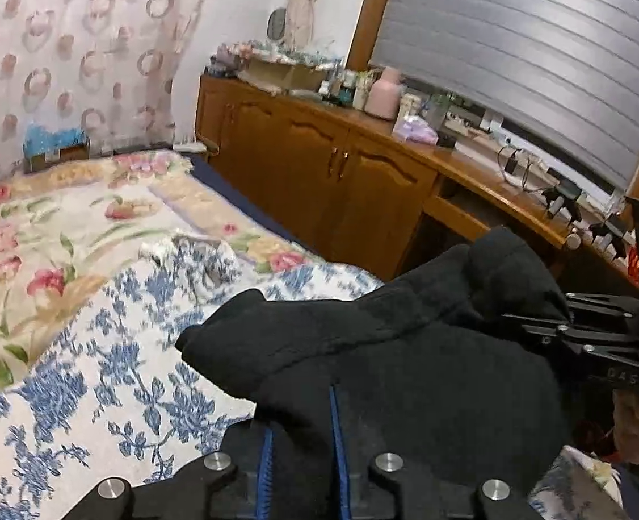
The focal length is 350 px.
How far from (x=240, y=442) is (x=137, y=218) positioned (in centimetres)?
78.7

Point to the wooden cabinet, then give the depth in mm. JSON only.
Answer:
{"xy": [341, 184], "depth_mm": 1254}

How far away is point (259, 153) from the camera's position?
151.3 cm

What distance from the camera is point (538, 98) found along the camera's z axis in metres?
1.080

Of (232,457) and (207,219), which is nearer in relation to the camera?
(232,457)

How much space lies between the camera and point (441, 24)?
1227 millimetres

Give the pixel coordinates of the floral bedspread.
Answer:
(0, 258)

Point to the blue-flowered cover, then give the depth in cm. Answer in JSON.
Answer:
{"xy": [29, 428], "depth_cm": 13.1}

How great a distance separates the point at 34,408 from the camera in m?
0.141

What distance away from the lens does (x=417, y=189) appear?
3.516 ft

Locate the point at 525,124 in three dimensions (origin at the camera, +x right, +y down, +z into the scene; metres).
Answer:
(0.805, -0.566, 1.156)

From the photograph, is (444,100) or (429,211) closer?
(429,211)

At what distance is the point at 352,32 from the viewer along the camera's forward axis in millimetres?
1462

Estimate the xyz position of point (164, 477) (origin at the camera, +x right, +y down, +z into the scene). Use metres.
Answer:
(-0.080, 0.108, 0.143)

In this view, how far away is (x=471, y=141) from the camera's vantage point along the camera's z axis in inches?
49.50

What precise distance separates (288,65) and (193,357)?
143.2cm

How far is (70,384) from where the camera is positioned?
16.4 centimetres

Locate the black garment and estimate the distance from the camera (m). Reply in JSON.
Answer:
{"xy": [404, 383], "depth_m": 0.129}

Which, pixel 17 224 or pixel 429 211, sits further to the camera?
pixel 429 211

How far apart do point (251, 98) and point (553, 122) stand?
1.261 metres

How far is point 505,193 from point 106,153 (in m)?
1.638
